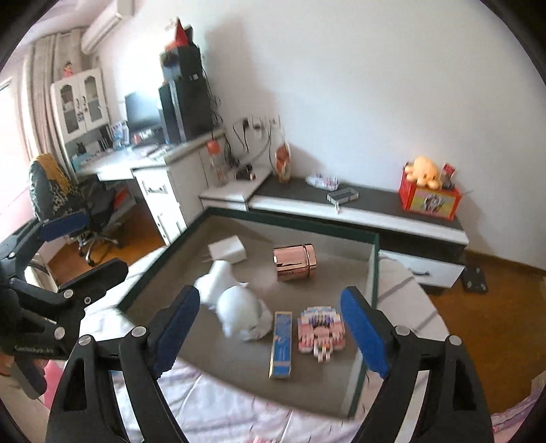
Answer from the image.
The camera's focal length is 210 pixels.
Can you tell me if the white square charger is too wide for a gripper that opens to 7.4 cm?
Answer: no
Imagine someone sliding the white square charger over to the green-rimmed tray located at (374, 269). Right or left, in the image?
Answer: right
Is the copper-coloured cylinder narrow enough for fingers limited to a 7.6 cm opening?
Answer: yes
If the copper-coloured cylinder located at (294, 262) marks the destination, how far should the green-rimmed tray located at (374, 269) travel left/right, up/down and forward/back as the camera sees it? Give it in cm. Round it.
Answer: left: 10 / up: 1 / forward: 3
